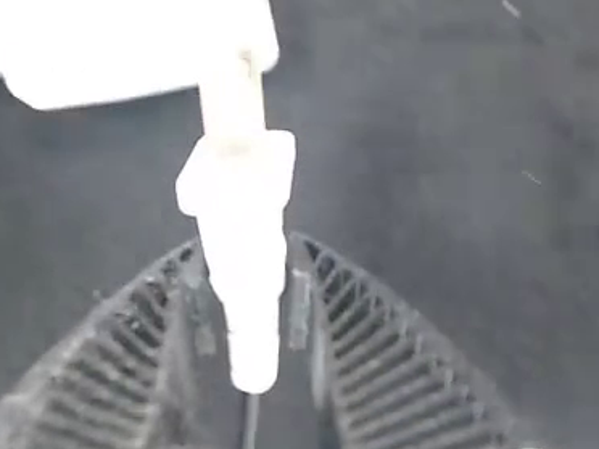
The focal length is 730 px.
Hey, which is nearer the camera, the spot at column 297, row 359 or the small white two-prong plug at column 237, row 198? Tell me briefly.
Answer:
The small white two-prong plug at column 237, row 198 is in front.
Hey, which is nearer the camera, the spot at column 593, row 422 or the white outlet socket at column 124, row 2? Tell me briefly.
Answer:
The white outlet socket at column 124, row 2 is in front.
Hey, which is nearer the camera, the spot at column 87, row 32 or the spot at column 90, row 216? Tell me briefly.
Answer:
The spot at column 87, row 32 is in front.
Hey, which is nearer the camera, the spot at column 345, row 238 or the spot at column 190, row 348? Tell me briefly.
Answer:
The spot at column 190, row 348 is in front.
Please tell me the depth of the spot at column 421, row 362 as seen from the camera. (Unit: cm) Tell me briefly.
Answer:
The depth is 10 cm.
